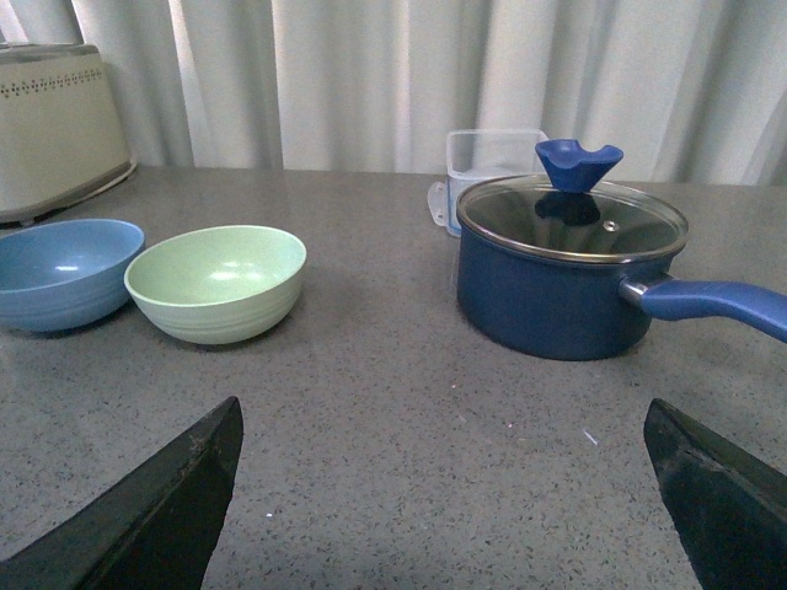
If you want to line up with the pot located at (541, 309), is it a left or a right move? -> right
How far in the gripper's pointing direction does the pot located at (541, 309) lie beyond the fingertips, in mm? Roughly is fine. -> 222 mm
